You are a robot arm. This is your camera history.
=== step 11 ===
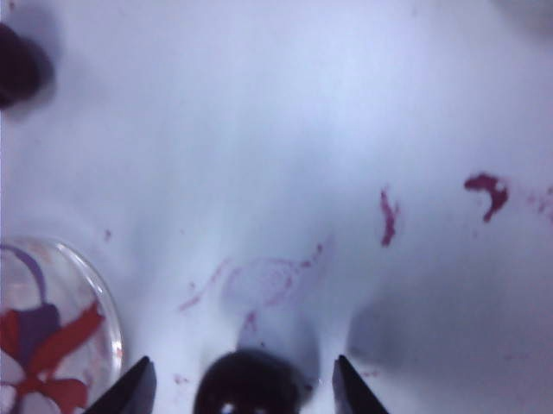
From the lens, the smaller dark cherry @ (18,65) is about 0.126 m away.
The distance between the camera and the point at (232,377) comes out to 0.103 m.
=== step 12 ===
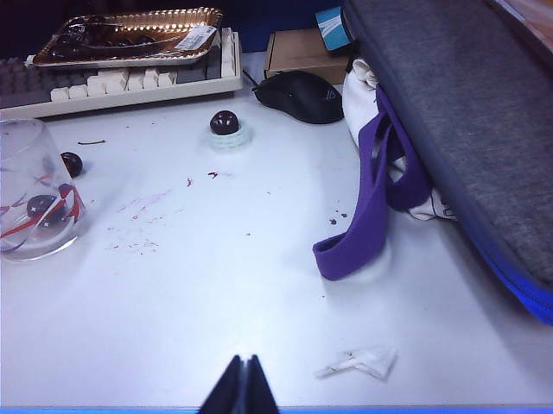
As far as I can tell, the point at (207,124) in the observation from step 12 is 0.478 m from the camera.
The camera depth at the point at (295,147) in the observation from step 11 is 0.112 m.
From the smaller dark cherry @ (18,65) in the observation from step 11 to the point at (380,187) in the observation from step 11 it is 0.120 m.
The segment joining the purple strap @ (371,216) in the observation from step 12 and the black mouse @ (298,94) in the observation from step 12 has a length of 0.237 m.
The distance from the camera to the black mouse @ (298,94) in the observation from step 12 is 0.454 m.
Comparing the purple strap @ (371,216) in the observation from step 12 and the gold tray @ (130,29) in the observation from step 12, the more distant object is the gold tray.
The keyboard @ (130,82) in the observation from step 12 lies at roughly 0.516 m from the camera.
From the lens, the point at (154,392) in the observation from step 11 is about 0.099 m away.
